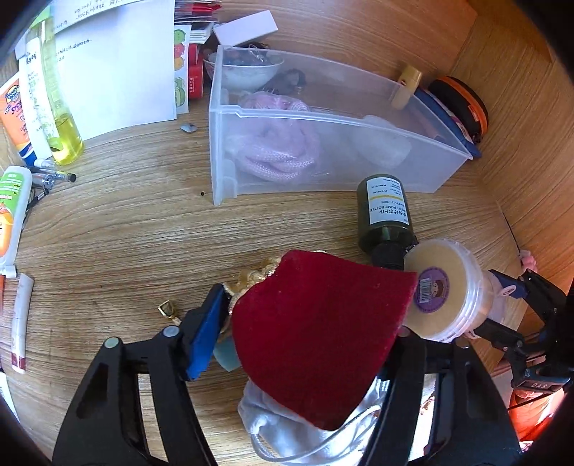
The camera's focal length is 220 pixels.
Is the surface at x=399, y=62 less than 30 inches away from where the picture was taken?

Yes.

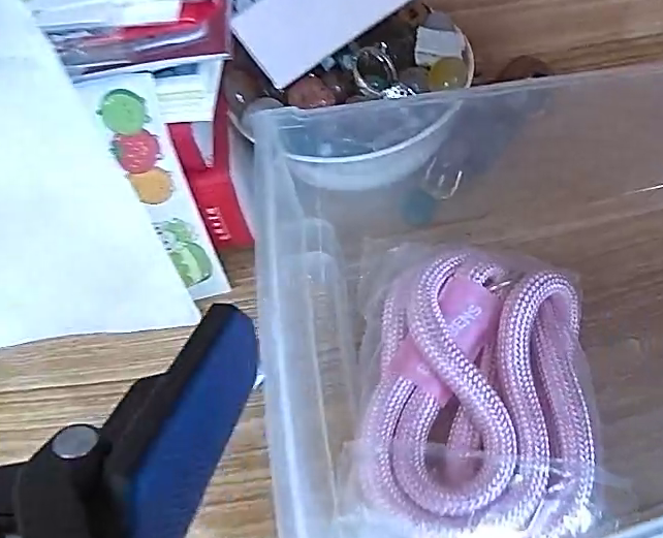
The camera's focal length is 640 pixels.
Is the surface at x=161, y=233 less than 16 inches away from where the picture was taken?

Yes.

